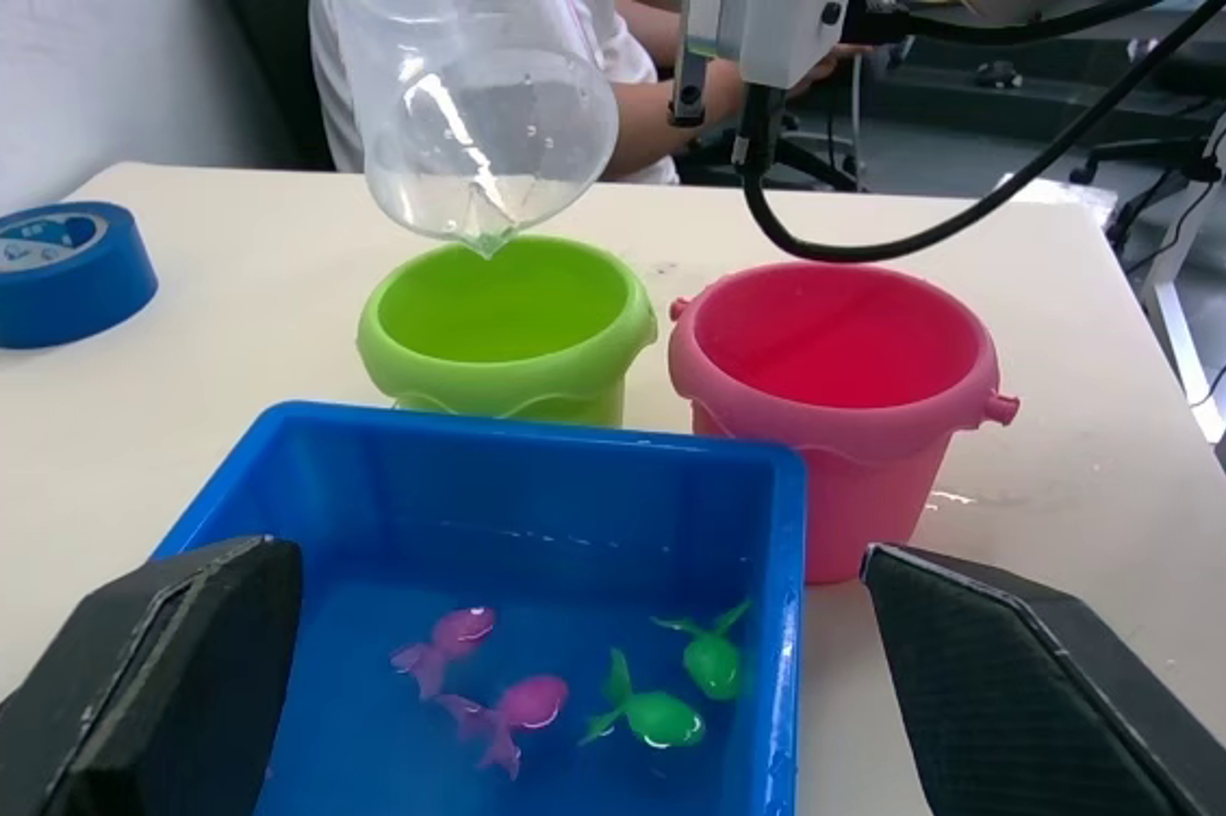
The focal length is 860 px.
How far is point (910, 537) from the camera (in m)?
0.350
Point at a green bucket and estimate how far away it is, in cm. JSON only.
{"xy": [526, 335], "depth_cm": 40.1}
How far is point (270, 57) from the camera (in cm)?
90.6
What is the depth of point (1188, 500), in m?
0.381
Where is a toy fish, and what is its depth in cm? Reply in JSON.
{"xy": [458, 630], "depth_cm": 32.6}
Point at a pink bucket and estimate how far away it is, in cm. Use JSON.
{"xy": [853, 367], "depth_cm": 36.8}
